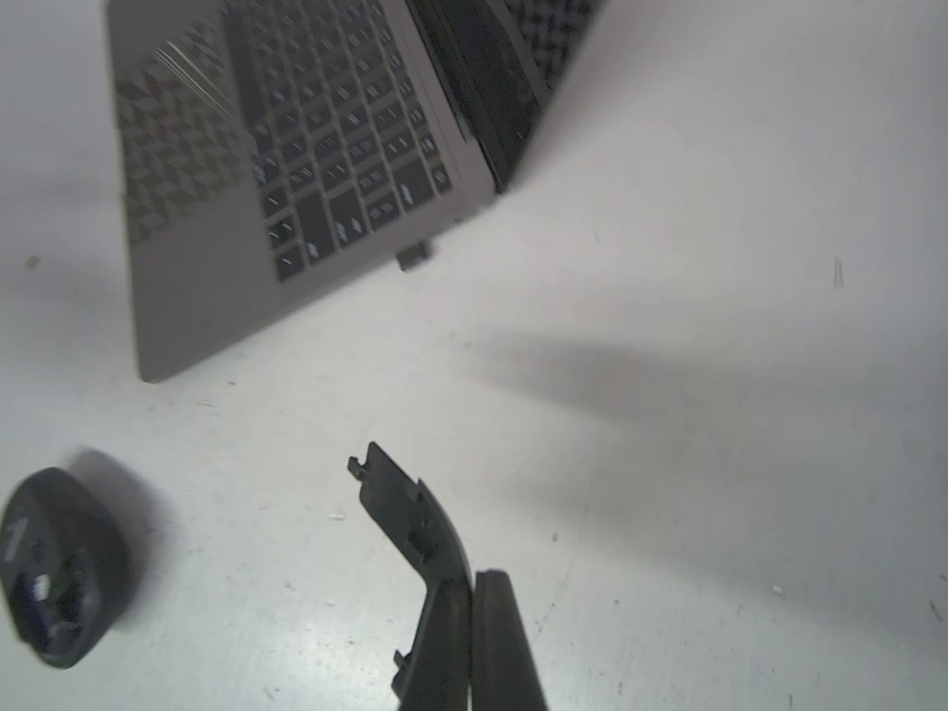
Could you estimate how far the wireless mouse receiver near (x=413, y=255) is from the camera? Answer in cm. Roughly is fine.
21 centimetres

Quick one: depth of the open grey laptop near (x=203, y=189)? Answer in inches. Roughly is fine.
10 inches

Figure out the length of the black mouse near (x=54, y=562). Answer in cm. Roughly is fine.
8 centimetres

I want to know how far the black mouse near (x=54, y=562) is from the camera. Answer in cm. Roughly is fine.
20 centimetres

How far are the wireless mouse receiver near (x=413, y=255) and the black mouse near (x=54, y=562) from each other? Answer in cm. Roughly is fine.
21 centimetres

